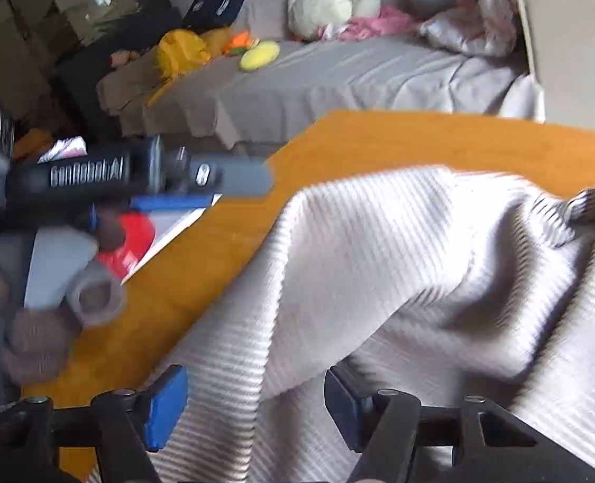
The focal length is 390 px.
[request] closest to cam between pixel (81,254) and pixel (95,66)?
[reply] pixel (81,254)
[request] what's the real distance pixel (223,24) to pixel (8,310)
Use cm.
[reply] 210.4
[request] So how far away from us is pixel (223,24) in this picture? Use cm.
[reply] 185.9
